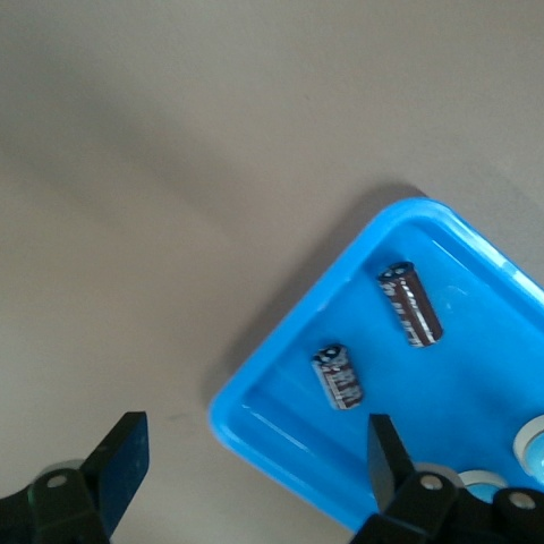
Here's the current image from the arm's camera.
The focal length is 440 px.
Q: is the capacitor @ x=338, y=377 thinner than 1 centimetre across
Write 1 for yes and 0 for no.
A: 0
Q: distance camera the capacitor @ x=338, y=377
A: Around 34.2 centimetres.
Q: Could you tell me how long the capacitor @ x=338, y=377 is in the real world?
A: Roughly 5.2 centimetres.
